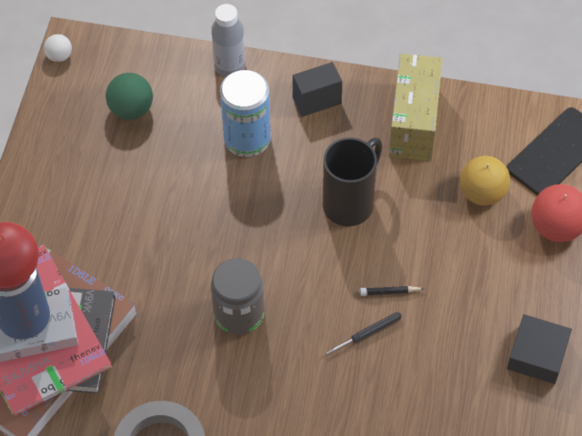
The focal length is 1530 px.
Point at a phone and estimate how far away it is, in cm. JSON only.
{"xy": [550, 153], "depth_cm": 212.2}
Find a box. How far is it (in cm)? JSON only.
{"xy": [316, 89], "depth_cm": 212.4}
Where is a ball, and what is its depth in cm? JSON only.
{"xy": [129, 96], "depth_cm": 211.5}
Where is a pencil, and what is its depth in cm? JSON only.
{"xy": [388, 290], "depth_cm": 201.2}
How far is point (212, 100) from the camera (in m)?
2.18
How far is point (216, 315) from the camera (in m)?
1.97
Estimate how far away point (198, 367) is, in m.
1.97
